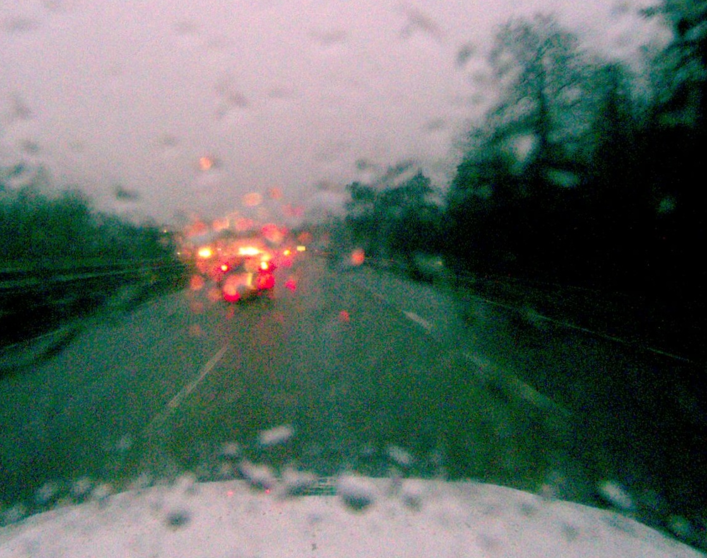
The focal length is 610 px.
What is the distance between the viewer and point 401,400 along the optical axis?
20.4ft

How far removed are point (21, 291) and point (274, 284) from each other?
6.16m

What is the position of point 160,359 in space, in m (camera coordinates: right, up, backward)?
(-2.74, -1.12, -8.57)

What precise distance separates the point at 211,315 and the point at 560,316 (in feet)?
28.8

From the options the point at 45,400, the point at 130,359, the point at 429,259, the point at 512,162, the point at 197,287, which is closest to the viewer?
the point at 45,400

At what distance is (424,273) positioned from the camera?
3111 cm

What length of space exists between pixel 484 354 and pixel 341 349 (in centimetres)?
208

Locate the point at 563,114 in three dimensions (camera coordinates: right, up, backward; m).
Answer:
(12.92, 10.10, -38.47)

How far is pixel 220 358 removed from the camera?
8.56 meters

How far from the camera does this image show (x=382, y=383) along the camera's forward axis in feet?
22.7

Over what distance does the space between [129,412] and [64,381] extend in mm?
1677

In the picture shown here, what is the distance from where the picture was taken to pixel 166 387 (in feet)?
22.5

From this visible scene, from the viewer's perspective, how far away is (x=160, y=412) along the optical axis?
5.77 m

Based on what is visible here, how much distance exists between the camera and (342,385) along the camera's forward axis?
22.5 ft

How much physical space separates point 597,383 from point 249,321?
10351mm

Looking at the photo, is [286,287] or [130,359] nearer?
[130,359]

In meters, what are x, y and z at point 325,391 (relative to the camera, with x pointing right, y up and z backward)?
(-0.31, -1.18, -6.61)

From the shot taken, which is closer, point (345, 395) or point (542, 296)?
point (345, 395)

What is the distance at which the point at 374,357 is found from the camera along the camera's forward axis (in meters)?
8.77

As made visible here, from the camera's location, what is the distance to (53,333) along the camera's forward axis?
1151 cm

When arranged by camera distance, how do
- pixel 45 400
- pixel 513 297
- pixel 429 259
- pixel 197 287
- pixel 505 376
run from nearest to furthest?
1. pixel 45 400
2. pixel 505 376
3. pixel 197 287
4. pixel 513 297
5. pixel 429 259

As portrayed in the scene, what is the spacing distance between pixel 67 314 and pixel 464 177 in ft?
102

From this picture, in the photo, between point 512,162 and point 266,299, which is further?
point 512,162
